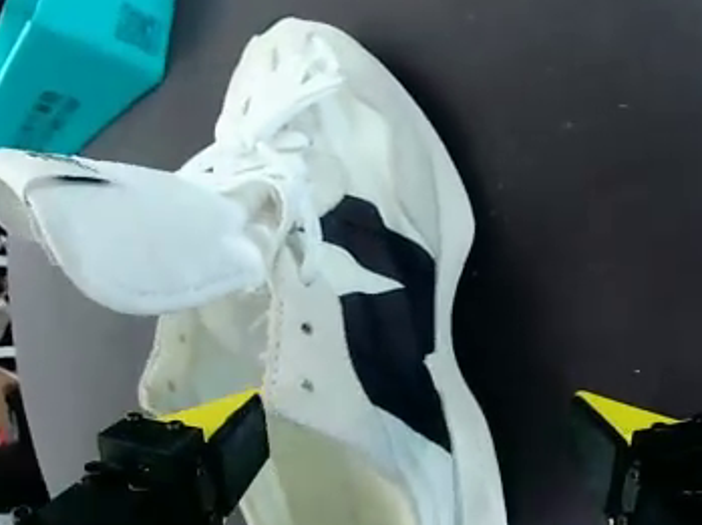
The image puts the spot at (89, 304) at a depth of 39 centimeters.
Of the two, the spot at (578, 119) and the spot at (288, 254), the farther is the spot at (578, 119).
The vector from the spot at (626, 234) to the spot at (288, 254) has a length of 14 centimeters.
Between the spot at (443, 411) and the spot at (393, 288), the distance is 5 centimeters.
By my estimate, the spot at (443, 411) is 15 centimeters from the camera.
